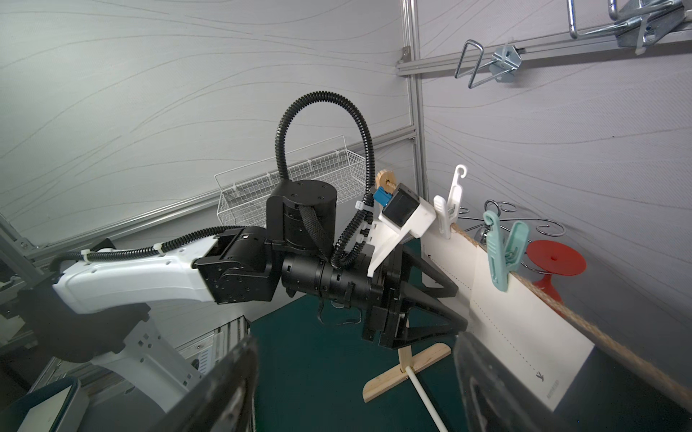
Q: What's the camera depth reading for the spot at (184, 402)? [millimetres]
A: 68 mm
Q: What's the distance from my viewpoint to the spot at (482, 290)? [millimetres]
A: 229 mm
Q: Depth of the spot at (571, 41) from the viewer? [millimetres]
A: 371 mm
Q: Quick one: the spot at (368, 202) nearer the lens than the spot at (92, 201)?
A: yes
